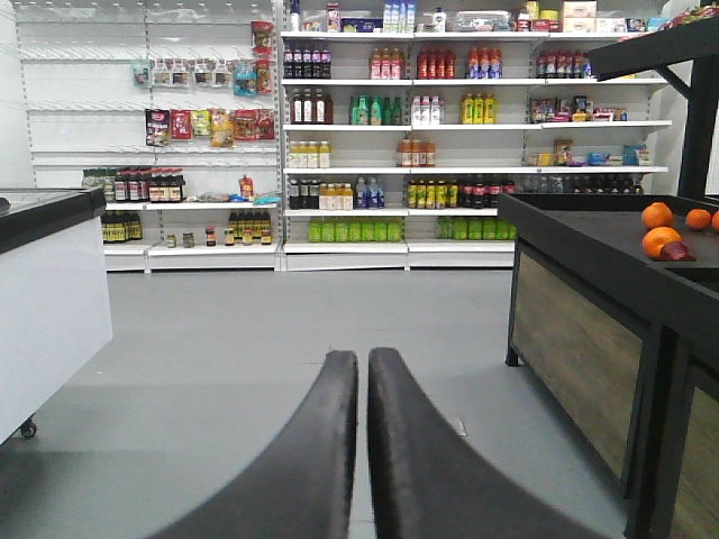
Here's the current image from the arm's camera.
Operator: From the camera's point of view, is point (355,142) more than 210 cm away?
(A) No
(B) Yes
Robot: B
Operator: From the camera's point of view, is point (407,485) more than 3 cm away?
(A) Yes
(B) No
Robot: A
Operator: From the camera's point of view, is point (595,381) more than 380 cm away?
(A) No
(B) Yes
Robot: A
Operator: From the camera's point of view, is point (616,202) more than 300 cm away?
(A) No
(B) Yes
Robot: A
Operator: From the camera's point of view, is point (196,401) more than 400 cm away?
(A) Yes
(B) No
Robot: B
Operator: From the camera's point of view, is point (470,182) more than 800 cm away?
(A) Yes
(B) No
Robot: B
